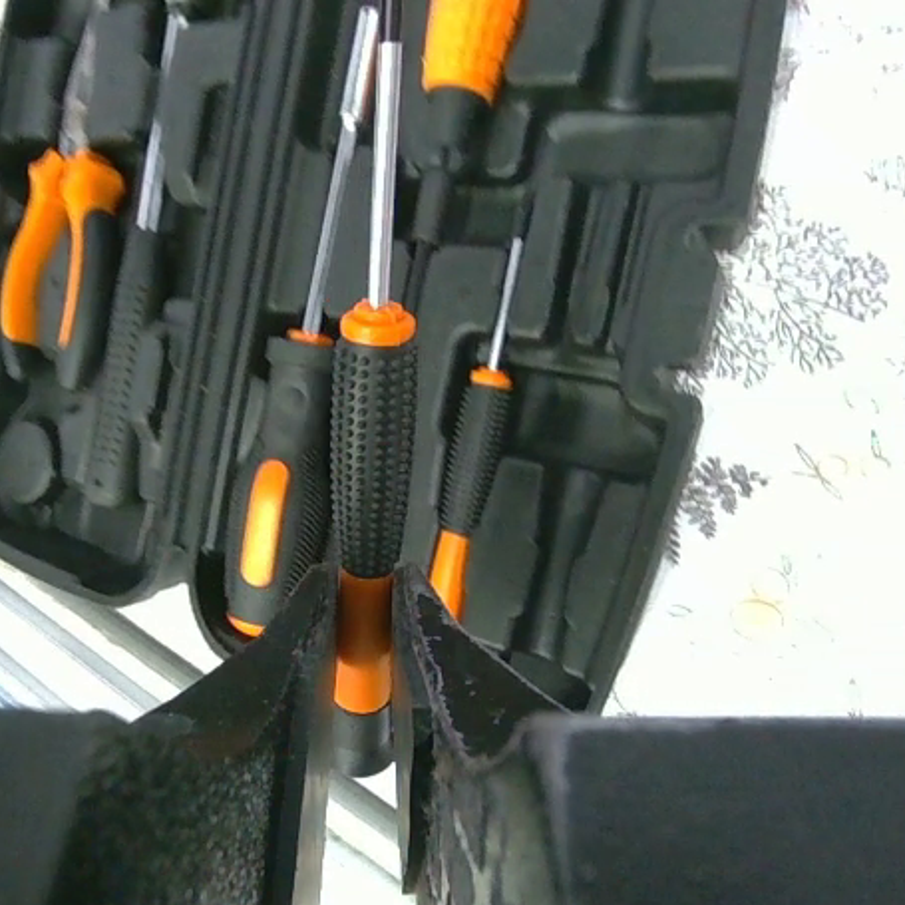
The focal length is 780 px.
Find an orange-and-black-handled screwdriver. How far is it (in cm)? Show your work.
Location: (372, 378)
Endpoints: (332, 386), (414, 389)
Span in pixels = sqrt((414 - 332)^2 + (389 - 386)^2) = 82 px
Real span ≈ 1.2 cm
Distance = focal length * real span / span in pixels = 780 * 1.2 / 82 = 11.4 cm
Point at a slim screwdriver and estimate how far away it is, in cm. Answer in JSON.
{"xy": [275, 542], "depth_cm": 23.8}
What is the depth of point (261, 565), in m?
0.239
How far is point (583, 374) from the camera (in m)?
0.207
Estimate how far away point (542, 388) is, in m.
0.216
